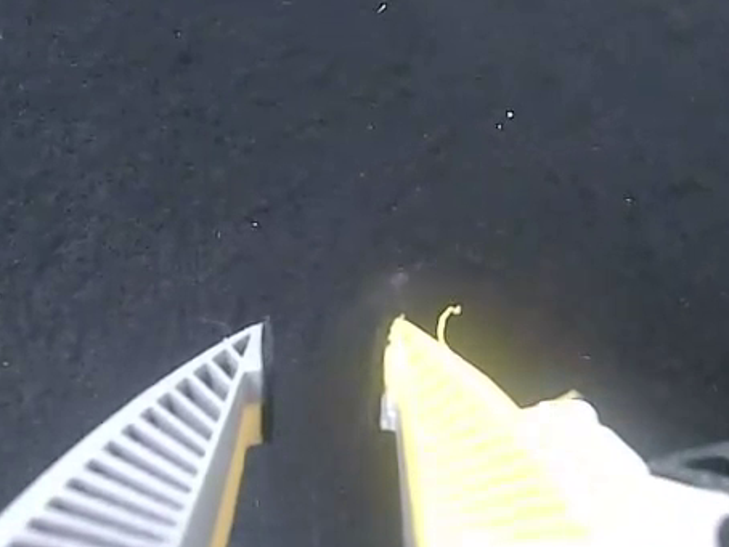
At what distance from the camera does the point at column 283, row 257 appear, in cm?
around 20.9cm

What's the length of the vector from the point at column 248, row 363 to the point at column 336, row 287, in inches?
around 3.8in

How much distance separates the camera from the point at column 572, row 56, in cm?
around 25.6cm

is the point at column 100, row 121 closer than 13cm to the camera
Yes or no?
no

